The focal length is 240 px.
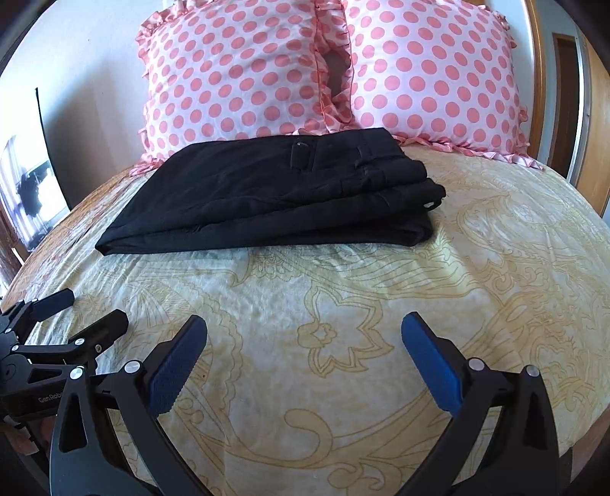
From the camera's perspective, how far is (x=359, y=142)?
0.247 m

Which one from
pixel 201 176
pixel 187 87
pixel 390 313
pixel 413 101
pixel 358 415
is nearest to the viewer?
pixel 358 415

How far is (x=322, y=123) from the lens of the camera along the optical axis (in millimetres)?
375

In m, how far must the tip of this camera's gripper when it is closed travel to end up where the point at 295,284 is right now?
0.023

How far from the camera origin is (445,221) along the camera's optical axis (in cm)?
17.8

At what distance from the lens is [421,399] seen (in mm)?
82

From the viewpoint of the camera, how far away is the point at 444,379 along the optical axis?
0.204 ft

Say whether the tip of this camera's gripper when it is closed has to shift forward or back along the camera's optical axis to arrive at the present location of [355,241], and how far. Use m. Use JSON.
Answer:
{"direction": "forward", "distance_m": 0.035}

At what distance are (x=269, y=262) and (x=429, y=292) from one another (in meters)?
0.109

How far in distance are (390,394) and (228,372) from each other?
0.261ft

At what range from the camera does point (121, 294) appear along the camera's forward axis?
14.9cm

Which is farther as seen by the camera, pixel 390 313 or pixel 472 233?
pixel 472 233

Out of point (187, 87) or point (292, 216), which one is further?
point (187, 87)

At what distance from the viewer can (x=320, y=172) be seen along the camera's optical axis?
0.208 meters

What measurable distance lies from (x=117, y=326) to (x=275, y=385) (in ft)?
0.366

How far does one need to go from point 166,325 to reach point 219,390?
58 mm

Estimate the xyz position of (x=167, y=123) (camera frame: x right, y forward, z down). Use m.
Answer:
(-0.292, 0.385, -0.266)

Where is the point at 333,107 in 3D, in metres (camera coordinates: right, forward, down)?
(0.054, 0.387, -0.269)

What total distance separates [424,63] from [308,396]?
464 mm

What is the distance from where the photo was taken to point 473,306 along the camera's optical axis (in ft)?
0.360

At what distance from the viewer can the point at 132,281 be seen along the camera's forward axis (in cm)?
16.0

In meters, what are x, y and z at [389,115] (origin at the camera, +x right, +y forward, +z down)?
(0.146, 0.343, -0.231)

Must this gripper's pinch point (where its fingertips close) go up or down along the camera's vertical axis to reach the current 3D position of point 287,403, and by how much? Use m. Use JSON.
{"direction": "down", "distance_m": 0.034}

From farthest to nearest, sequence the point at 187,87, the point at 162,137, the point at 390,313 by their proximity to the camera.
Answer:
the point at 162,137 → the point at 187,87 → the point at 390,313

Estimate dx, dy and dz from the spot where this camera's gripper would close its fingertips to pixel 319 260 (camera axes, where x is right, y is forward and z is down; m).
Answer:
(0.009, 0.031, -0.028)

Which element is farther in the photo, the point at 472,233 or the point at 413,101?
the point at 413,101

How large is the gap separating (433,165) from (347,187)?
206 mm
